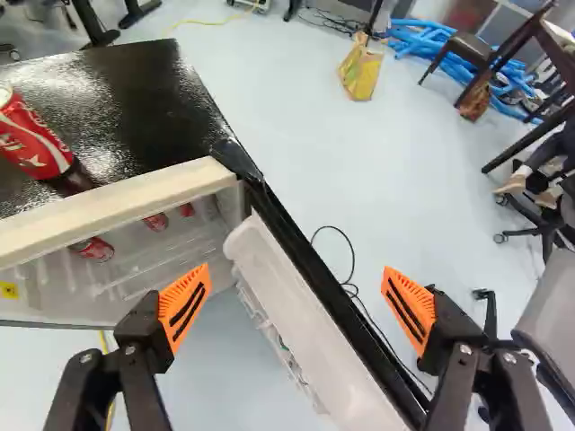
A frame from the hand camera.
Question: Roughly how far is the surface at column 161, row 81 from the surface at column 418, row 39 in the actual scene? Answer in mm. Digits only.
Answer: 3064

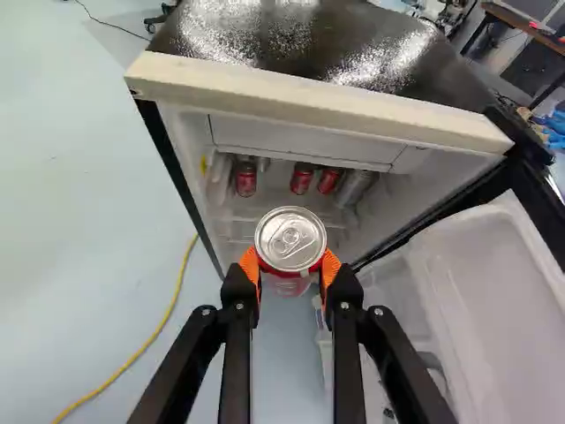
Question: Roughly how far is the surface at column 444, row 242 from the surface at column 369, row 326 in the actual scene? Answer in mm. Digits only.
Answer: 260

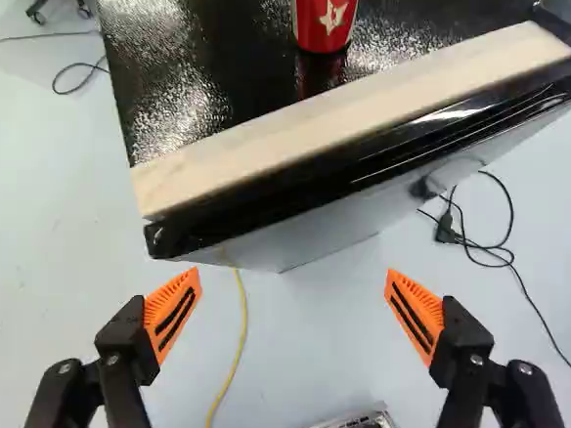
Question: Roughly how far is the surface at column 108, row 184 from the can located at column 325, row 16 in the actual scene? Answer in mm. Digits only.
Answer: 1268

